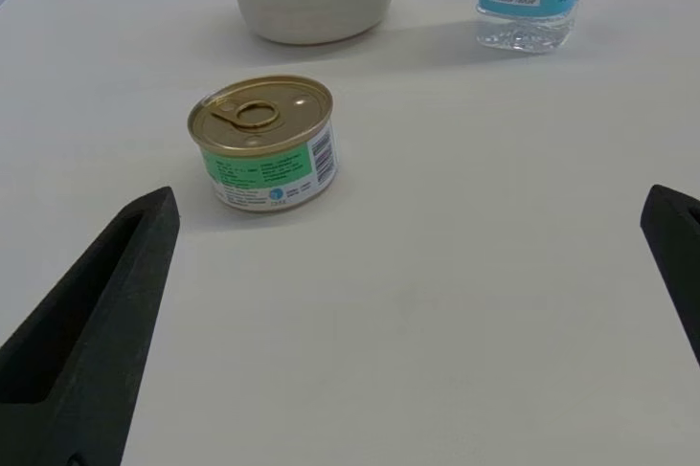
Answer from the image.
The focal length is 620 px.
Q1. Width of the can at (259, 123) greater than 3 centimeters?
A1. yes

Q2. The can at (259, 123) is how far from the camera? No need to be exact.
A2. Approximately 29 centimeters.

